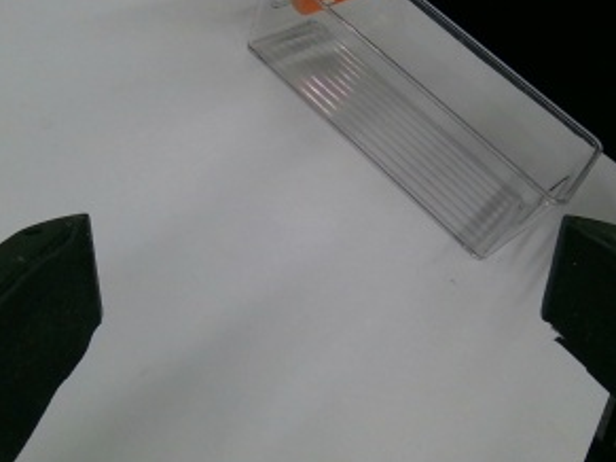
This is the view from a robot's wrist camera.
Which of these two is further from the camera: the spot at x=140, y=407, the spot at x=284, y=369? Looks like the spot at x=284, y=369.
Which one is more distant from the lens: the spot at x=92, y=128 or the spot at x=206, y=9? Probably the spot at x=206, y=9.
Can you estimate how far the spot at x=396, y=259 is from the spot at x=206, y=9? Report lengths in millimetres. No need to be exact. Just about 263mm.
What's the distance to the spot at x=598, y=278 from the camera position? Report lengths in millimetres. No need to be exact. Depth: 80mm.
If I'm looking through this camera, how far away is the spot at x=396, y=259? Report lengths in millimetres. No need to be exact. Looks like 306mm.
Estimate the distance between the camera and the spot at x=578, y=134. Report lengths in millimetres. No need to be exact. 350mm, roughly.
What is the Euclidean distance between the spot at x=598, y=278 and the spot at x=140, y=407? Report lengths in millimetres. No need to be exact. Estimated: 191mm.
